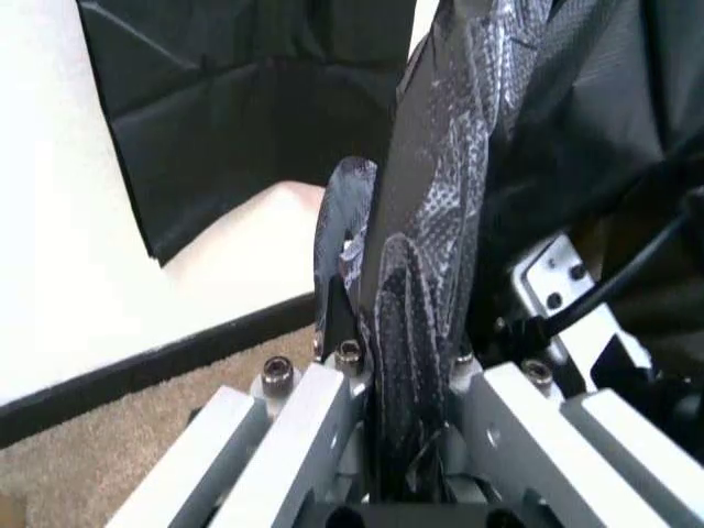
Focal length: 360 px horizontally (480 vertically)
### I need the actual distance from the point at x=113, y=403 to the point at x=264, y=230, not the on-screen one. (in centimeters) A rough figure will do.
I get 27 centimeters.

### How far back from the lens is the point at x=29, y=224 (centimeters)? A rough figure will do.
The point at x=29, y=224 sits about 33 centimeters away.

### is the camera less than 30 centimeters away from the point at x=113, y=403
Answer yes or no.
no

